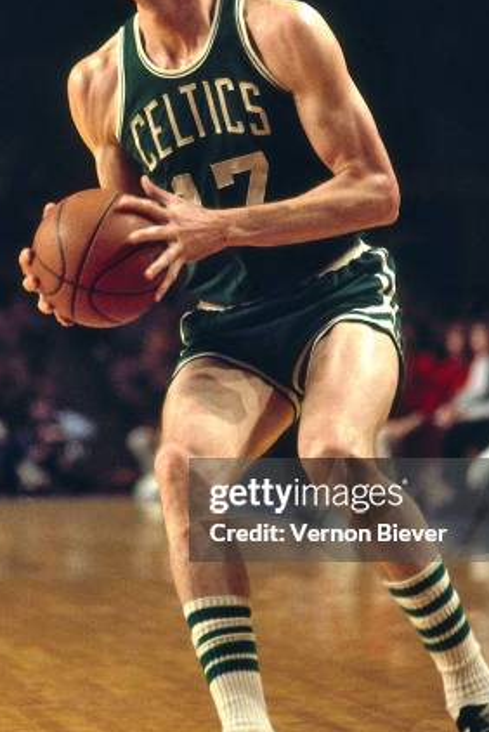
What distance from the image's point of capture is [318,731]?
441 centimetres

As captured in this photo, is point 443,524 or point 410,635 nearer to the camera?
point 410,635

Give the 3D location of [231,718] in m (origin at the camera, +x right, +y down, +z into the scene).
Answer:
(-0.02, 0.68, 3.54)

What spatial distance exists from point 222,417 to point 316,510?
7302 mm

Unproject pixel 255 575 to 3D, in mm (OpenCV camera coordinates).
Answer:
(51, 946, 8300)

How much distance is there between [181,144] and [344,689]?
188cm

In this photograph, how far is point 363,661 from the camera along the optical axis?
560 cm

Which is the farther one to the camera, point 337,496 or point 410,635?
point 410,635

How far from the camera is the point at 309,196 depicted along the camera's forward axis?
366 cm

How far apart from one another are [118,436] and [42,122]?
10.5 ft

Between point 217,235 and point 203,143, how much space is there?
0.35 m

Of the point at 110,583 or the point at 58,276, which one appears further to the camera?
the point at 110,583

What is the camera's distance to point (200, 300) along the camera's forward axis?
3.95 m

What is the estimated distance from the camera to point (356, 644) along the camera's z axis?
599 centimetres

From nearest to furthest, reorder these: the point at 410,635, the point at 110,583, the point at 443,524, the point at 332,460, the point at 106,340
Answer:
the point at 332,460
the point at 410,635
the point at 110,583
the point at 443,524
the point at 106,340

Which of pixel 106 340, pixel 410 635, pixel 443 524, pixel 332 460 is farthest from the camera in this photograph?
pixel 106 340

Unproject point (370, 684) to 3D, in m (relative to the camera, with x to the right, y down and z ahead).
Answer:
(0.35, 0.90, 5.16)

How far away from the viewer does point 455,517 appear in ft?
34.8

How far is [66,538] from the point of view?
10.1m

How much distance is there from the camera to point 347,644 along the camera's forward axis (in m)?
5.99

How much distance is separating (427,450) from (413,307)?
13.9 ft

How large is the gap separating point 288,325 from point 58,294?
0.48 meters

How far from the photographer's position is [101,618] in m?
6.77
